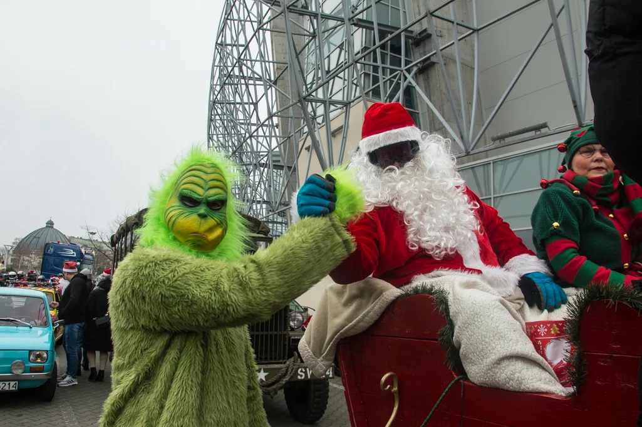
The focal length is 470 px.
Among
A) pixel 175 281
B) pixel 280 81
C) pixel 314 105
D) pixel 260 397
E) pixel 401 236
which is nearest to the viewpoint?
pixel 175 281

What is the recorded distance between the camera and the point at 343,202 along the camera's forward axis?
1.51 metres

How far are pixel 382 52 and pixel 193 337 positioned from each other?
11487 millimetres

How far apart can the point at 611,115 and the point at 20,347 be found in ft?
20.3

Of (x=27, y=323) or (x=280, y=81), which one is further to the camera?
(x=280, y=81)

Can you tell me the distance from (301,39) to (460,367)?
58.4ft

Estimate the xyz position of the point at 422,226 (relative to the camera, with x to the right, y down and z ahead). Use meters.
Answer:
(0.45, 0.06, 2.07)

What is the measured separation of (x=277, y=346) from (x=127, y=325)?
13.1 feet

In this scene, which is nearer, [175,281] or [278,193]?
[175,281]

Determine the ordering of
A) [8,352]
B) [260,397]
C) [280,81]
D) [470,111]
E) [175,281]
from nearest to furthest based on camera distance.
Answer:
[175,281] < [260,397] < [8,352] < [470,111] < [280,81]

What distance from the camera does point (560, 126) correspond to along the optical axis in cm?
768

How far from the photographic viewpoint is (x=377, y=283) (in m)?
1.89

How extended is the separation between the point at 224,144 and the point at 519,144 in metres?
22.2

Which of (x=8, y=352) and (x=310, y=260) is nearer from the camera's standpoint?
(x=310, y=260)

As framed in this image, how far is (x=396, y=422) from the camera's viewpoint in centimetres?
174

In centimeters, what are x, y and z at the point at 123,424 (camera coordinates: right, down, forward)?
(-60, 64, 142)

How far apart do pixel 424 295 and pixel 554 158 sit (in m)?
6.66

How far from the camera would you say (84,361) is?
8133 mm

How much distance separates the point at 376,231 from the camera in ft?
6.58

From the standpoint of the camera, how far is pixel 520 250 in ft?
7.57

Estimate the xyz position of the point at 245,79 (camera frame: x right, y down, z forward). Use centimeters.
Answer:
(-308, -547, 1908)

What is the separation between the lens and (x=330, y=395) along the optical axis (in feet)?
22.6

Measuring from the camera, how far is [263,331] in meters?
5.22
